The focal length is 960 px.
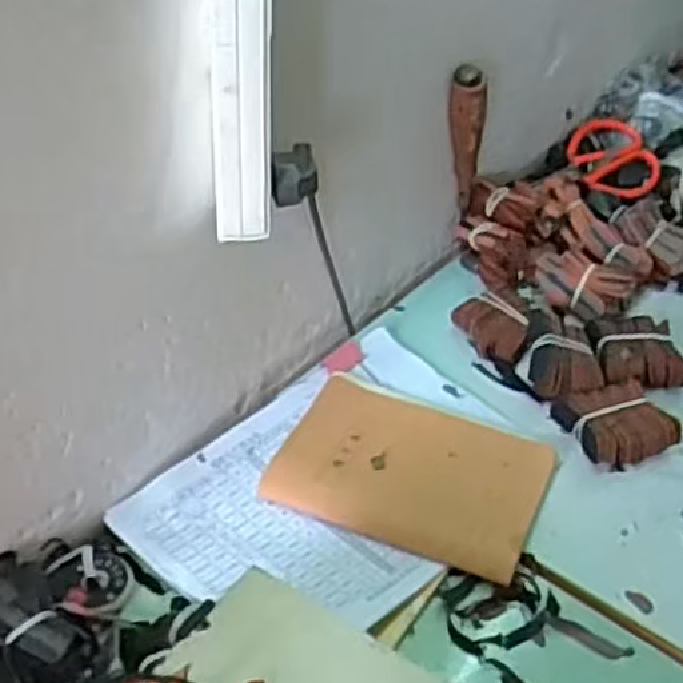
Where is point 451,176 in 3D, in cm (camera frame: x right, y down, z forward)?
(10.4, -15.6, 89.7)

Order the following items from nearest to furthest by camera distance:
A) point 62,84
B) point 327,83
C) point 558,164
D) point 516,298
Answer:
point 62,84 → point 327,83 → point 516,298 → point 558,164

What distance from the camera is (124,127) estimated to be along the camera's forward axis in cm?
56.6

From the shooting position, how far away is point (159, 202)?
619 mm

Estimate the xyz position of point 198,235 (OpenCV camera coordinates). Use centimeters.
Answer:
(-9.6, -7.2, 65.4)

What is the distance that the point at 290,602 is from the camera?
20.02 inches

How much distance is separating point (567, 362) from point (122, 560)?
396mm

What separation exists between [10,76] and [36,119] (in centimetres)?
2.9

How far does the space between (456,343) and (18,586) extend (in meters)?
0.42

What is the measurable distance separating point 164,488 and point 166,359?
0.365 feet

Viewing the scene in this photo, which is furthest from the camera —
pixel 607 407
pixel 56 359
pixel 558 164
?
pixel 558 164

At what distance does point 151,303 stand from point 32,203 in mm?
137

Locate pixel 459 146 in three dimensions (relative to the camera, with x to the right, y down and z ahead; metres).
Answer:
(0.107, -0.176, 0.856)

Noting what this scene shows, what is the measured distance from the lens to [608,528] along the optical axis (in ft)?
2.38

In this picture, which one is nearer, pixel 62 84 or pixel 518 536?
pixel 62 84

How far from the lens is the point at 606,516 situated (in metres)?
0.73

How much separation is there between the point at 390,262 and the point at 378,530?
0.915ft

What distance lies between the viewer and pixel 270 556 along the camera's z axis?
0.70m

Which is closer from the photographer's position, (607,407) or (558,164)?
(607,407)

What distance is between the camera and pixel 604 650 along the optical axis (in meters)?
0.65

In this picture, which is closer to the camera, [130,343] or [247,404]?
[130,343]

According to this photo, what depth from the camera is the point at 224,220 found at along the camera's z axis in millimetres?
609

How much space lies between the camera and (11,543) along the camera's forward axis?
663mm
